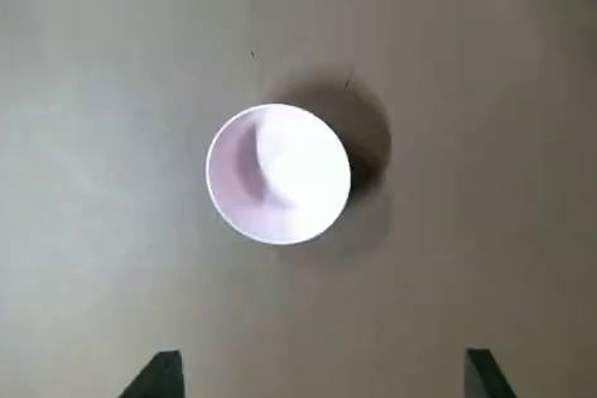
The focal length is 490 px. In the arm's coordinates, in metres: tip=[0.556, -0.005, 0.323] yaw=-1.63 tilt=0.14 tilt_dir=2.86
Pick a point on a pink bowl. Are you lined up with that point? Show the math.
Pink bowl: pixel (275, 163)
Where the gripper would land: (357, 157)
Offset right in the picture ~ -0.078 m
Offset up in the picture ~ -0.006 m
Picture right, in the arm's axes = (cos(yaw), sin(yaw)) = (cos(-1.63), sin(-1.63)) = (-0.059, -0.998)
Picture up, in the arm's axes = (-sin(yaw), cos(yaw)) = (0.998, -0.059)
Move = offset right * picture right + offset up * picture up = -0.078 * (-0.059, -0.998) + (-0.006) * (0.998, -0.059) = (-0.001, 0.078) m
Target = tip + move = (0.556, -0.005) + (-0.001, 0.078) = (0.555, 0.073) m
Length of the move = sqrt((-0.001)**2 + 0.078**2) = 0.078 m
Lined up (within 0.02 m)? 0.078 >= 0.02, so no
